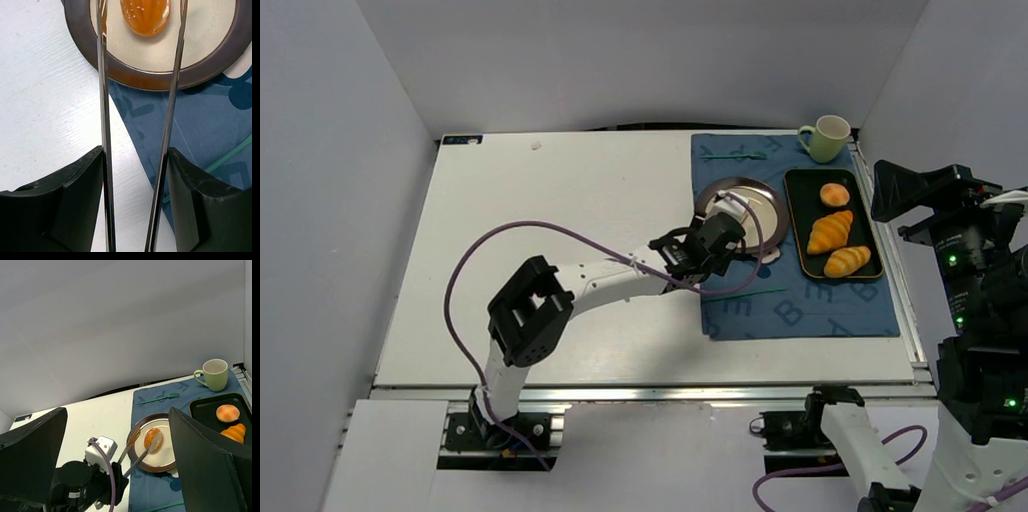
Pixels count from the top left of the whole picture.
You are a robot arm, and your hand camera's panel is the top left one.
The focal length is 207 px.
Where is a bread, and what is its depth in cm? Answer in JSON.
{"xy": [144, 15], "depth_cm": 21.9}
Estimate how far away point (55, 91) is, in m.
0.26
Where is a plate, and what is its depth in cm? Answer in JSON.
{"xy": [231, 58], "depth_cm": 22.1}
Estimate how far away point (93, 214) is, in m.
0.12
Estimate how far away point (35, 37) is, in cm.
27.0
